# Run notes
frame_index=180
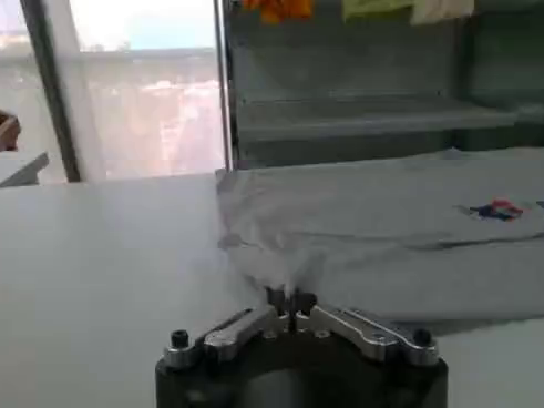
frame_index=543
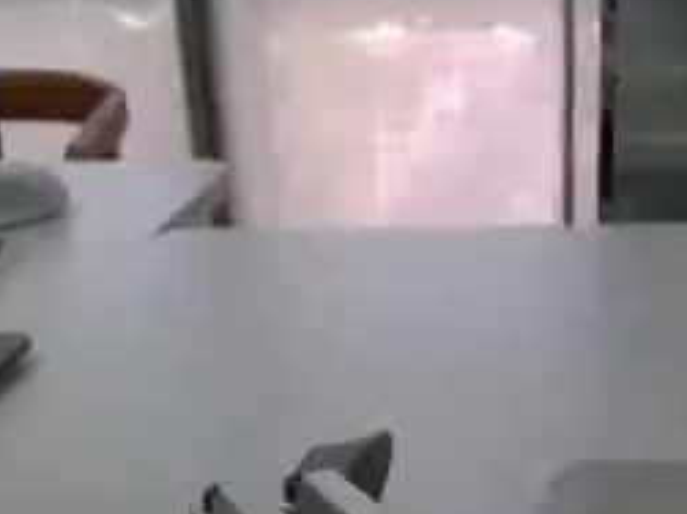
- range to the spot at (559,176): 1.7 m
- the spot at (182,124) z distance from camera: 1.9 m
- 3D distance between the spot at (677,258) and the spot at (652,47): 1.0 m
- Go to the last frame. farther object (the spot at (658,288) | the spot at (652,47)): the spot at (652,47)
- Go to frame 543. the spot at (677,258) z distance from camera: 0.5 m
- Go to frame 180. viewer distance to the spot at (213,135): 1.6 m
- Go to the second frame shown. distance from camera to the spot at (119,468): 0.4 m
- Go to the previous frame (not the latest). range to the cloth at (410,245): 0.3 m
